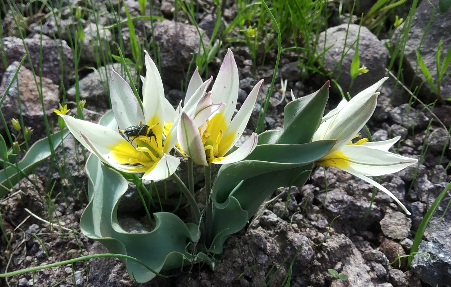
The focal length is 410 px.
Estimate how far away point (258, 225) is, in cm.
18.3
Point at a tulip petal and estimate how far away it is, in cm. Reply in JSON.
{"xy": [367, 160], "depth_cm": 13.9}
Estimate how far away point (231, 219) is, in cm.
15.8
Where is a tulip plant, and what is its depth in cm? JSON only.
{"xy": [206, 147], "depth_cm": 13.6}
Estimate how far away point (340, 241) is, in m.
0.181
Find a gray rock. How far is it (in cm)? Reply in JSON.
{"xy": [100, 85], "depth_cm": 24.6}
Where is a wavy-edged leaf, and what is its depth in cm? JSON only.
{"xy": [259, 182], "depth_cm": 15.1}
